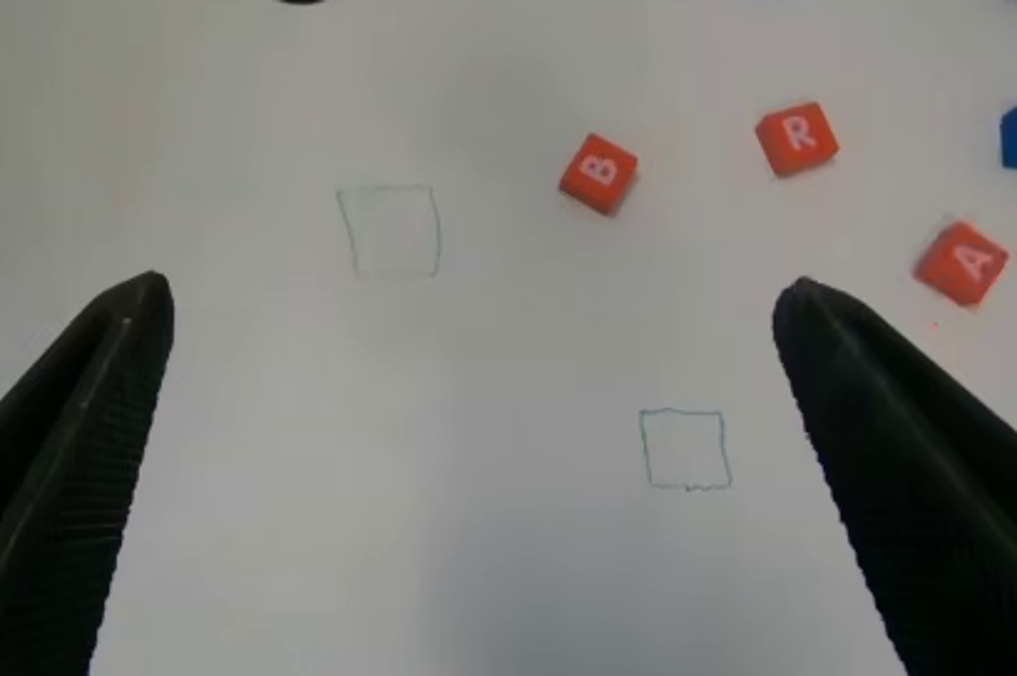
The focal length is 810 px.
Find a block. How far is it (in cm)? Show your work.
Position in the image: (600, 175)
Edge pixels: (585, 201), (616, 147)
Size in the image = sqrt((616 - 585)^2 + (201 - 147)^2) = 62 px
True size ≈ 3.2 cm
Depth = focal length * true size / size in the image = 810 * 3.2 / 62 = 41.8 cm
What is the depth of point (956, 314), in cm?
40.4
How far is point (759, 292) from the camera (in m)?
0.409
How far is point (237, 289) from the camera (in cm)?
41.4
